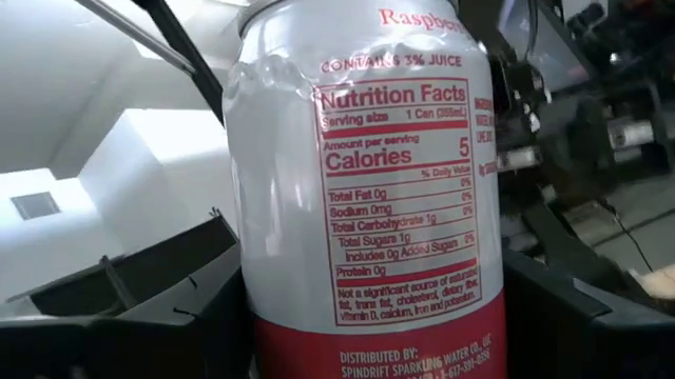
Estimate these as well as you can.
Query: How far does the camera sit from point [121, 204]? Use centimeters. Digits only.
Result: 285.6
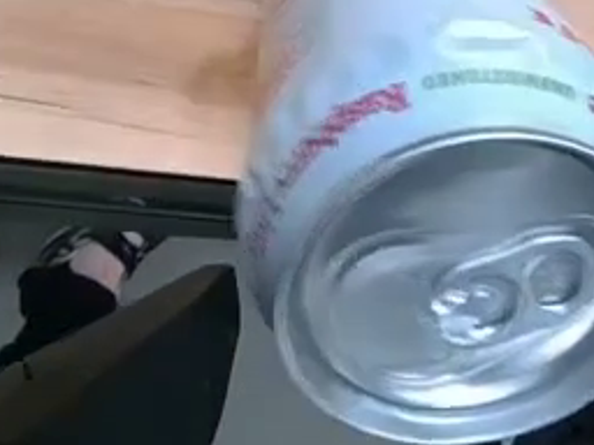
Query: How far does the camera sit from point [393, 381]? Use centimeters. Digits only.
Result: 11.5
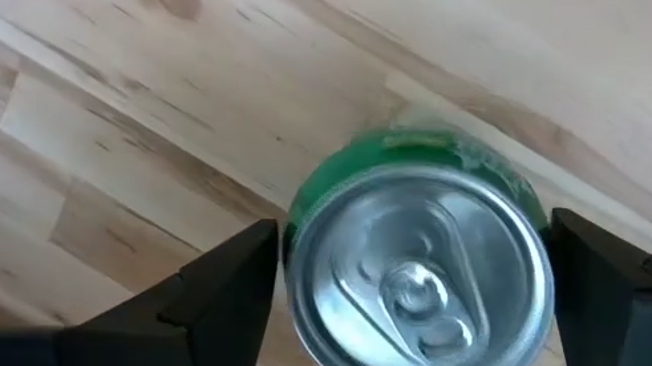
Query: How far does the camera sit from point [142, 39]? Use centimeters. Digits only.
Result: 21.3
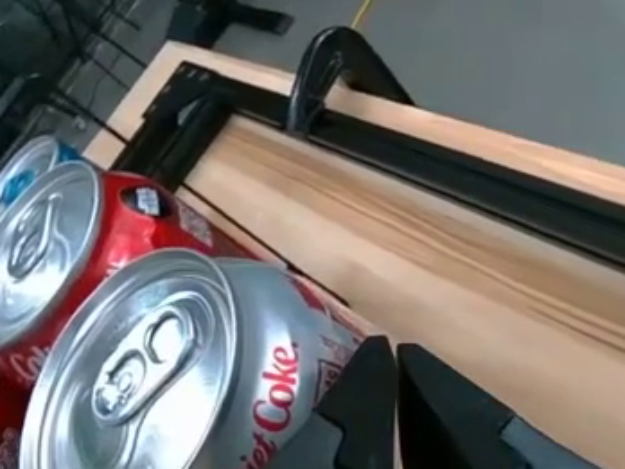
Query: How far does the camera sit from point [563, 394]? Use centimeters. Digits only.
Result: 21.2
